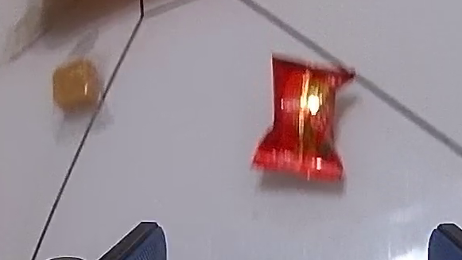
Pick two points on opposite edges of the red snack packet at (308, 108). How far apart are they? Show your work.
True size ~ 4.1 cm
Opposite edges: (296, 174), (316, 66)
Size in pixels = sqrt((316 - 296)**2 + (174 - 66)**2) = 110 px
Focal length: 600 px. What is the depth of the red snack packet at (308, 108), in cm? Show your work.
Distance = focal length * true size / size in pixels = 600 * 4.1 / 110 = 22.4 cm
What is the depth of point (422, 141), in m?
0.223
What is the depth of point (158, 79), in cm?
27.2
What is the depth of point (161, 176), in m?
0.242
